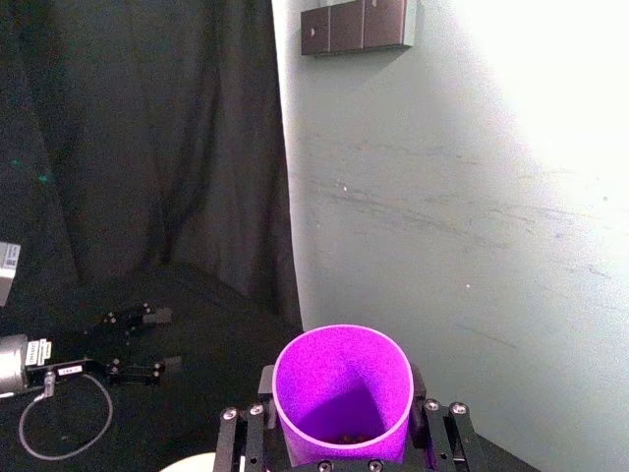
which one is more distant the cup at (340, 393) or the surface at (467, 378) the surface at (467, 378)
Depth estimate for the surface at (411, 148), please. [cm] 76.3 centimetres
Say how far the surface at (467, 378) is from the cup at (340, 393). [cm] 73.3 centimetres
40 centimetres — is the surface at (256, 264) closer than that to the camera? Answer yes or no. no
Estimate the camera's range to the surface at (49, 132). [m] 0.719 metres
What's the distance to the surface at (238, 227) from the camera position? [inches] 39.4 inches
